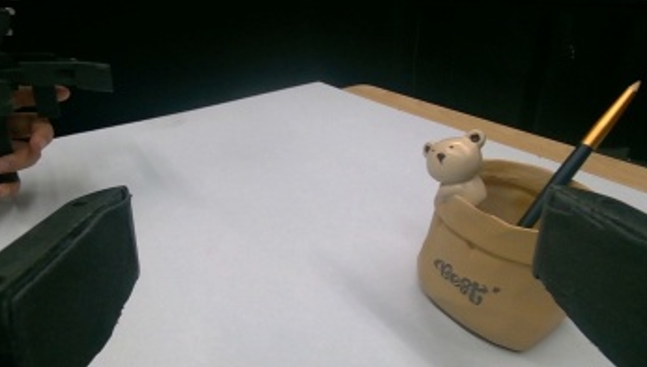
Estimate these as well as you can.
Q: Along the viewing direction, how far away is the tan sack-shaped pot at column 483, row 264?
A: 208 mm
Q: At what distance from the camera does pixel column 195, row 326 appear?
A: 237 mm
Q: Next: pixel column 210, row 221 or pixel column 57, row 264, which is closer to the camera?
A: Pixel column 57, row 264
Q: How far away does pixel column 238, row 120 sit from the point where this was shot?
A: 550 mm
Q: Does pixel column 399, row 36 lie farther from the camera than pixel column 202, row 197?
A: Yes
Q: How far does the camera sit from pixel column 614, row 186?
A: 372 mm
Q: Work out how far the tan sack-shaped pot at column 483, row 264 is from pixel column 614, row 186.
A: 243 mm
